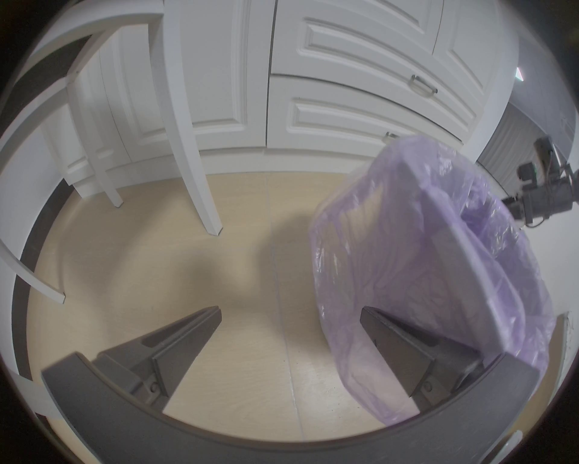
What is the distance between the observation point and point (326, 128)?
0.359m

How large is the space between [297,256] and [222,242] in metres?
0.153

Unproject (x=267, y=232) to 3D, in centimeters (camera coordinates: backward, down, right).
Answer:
(-32.6, -0.1, -4.6)

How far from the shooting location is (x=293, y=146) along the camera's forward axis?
392mm

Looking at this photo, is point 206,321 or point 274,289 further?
point 274,289

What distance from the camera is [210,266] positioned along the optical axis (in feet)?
0.877

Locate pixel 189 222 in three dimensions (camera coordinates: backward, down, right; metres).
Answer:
(-0.319, -0.024, -0.228)

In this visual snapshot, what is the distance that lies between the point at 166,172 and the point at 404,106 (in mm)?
714

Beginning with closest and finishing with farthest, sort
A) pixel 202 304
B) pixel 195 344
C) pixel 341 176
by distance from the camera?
pixel 195 344 → pixel 202 304 → pixel 341 176

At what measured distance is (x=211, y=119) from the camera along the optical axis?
0.964 ft

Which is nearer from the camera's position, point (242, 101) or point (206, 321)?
point (206, 321)

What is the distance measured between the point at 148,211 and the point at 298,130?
445mm

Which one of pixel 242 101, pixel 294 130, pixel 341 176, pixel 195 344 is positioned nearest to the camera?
pixel 195 344

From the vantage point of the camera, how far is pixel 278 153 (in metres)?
0.412

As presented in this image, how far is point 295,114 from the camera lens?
0.320 meters

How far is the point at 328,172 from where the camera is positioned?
0.489m

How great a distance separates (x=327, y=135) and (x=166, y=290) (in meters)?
0.510

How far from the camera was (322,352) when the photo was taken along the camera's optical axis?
0.667 feet

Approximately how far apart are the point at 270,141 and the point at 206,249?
0.306 m

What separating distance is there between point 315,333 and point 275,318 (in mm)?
69

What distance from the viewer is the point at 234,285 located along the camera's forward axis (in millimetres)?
253

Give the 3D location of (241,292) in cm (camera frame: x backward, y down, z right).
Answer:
(-24.7, 10.2, -8.1)
